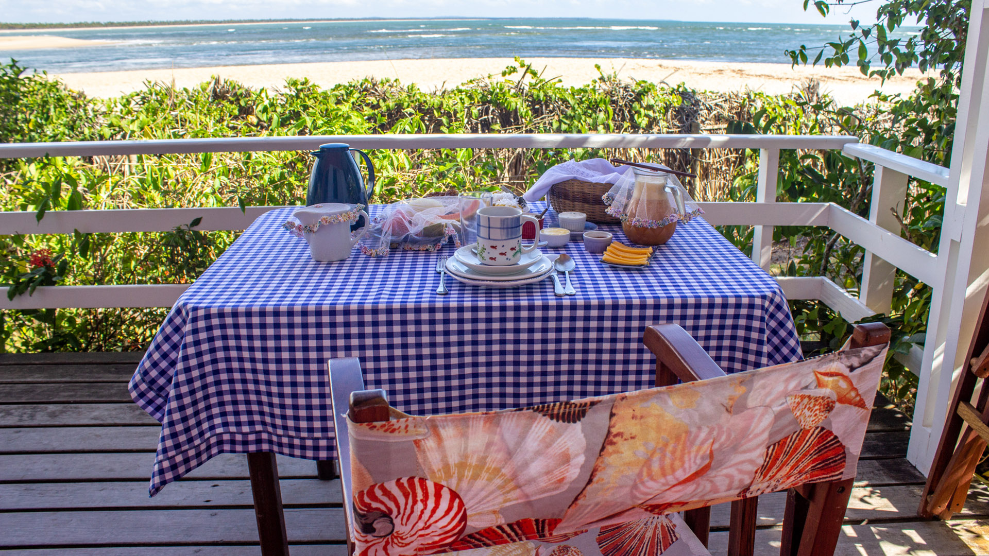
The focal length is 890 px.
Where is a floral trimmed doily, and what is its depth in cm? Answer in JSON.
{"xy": [323, 222], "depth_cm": 190.1}
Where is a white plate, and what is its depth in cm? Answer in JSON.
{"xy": [504, 282], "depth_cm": 179.9}
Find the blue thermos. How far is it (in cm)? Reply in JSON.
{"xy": [339, 178], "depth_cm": 210.8}
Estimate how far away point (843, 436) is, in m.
1.212
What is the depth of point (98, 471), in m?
2.430
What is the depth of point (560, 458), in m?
1.123
